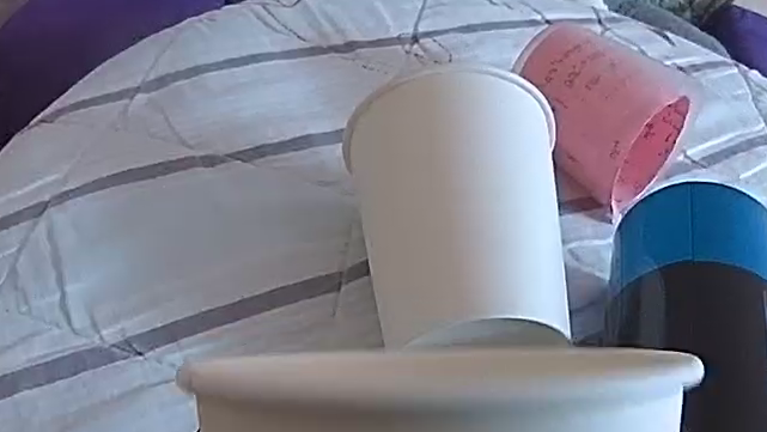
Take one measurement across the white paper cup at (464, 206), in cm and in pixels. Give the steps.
Real size ≈ 5.9 cm
Edge pixels: (360, 215), (556, 200)
Size in the image = √((556 - 360)² + (215 - 200)²) = 197 px
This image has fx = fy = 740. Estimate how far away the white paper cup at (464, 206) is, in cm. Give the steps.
Depth = focal length × real size / size in the image = 740 × 5.9 / 197 = 22.2 cm
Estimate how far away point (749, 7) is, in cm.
95.2
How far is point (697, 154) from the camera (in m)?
0.360
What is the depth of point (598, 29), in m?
0.433
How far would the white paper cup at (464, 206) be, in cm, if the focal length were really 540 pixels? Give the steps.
Depth = focal length × real size / size in the image = 540 × 5.9 / 197 = 16.2 cm
